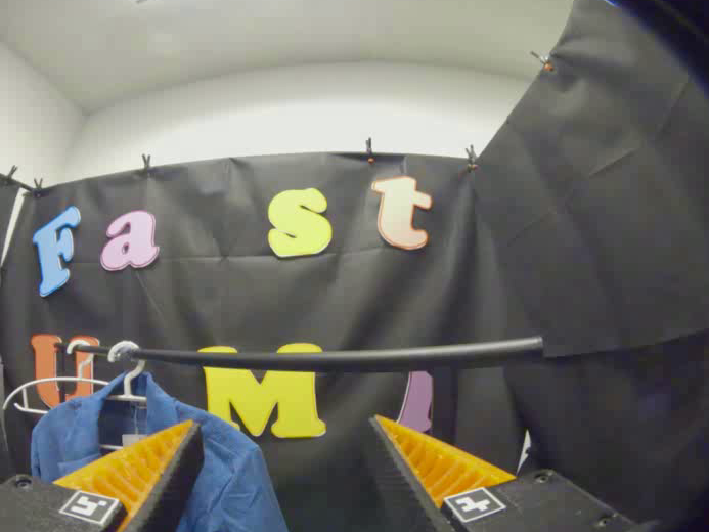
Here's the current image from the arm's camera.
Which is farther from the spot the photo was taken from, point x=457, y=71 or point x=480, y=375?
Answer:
Probably point x=457, y=71.
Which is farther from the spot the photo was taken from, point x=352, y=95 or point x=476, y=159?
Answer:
Probably point x=352, y=95.
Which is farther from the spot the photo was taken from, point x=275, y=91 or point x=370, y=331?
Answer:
Probably point x=275, y=91.
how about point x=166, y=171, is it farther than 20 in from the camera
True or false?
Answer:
True.
